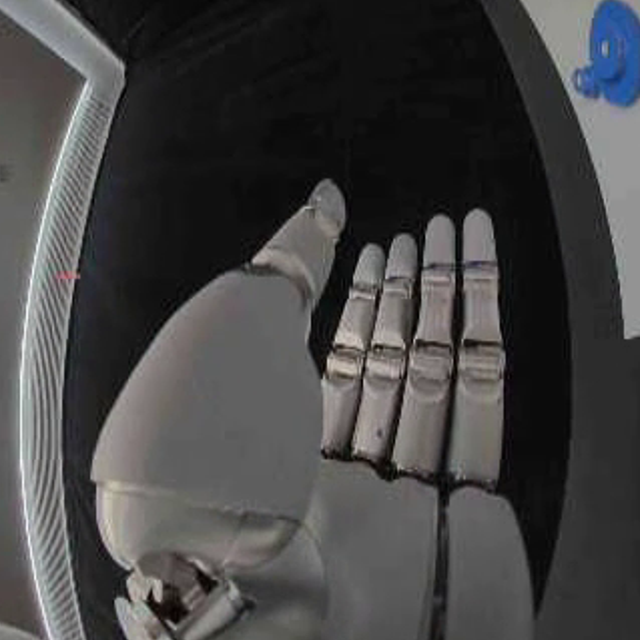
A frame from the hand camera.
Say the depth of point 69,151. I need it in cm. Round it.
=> around 100 cm
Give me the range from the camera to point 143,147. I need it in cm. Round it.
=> around 104 cm
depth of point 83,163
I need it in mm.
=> around 1086 mm
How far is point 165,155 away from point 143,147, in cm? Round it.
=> around 24 cm
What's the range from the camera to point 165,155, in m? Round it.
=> around 0.96 m
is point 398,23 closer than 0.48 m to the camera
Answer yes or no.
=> no
